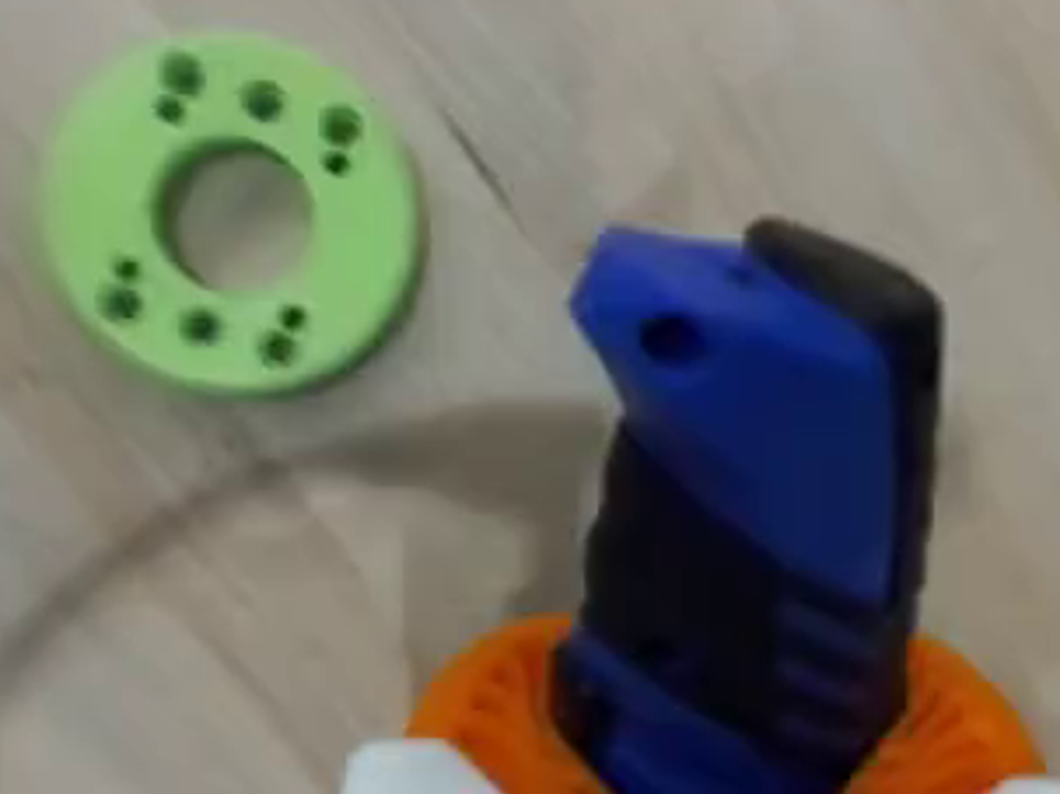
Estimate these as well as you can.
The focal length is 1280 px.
Width across the lime-green disc, please. Measure in cm. Roughly is fine.
Answer:
9
